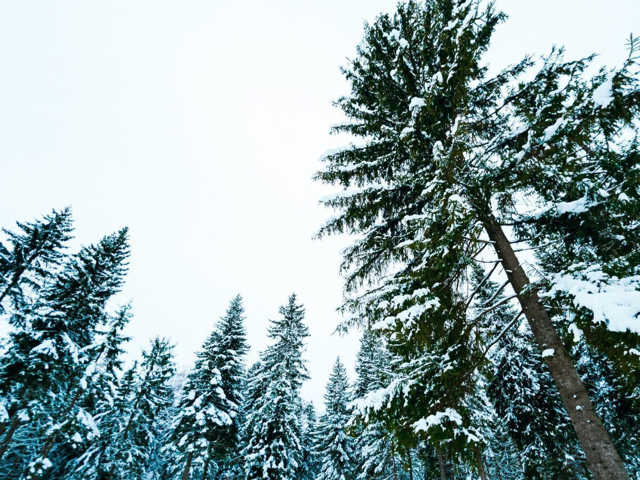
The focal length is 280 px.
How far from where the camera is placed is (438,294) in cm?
538

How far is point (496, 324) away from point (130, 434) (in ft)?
85.1

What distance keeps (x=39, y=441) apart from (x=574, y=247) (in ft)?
85.4

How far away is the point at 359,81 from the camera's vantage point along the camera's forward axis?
905cm

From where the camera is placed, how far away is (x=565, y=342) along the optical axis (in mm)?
4148

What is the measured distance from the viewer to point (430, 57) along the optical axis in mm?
7183

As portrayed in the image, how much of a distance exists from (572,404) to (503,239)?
293cm

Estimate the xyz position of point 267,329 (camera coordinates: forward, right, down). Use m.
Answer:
(23.69, -4.31, 7.51)

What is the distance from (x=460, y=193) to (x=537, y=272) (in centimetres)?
185

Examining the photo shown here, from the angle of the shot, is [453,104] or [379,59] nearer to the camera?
[453,104]

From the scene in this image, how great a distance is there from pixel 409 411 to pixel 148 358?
23359 mm

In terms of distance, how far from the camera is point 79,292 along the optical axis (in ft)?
52.3

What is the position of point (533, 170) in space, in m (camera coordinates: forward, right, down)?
(4.90, 3.82, -1.24)

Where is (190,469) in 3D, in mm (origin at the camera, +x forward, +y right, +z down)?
(19167, -8633, 15378)

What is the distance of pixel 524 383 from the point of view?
15.1 m

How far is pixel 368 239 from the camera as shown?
7324 millimetres

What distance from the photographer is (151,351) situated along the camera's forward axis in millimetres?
22222

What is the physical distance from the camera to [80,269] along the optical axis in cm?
1609

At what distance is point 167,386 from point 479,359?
29.8 meters

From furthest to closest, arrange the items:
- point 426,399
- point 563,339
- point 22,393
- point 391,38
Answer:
1. point 22,393
2. point 391,38
3. point 426,399
4. point 563,339

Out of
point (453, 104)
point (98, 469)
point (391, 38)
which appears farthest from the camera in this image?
point (98, 469)

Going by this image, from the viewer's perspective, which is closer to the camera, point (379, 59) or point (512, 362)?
point (379, 59)
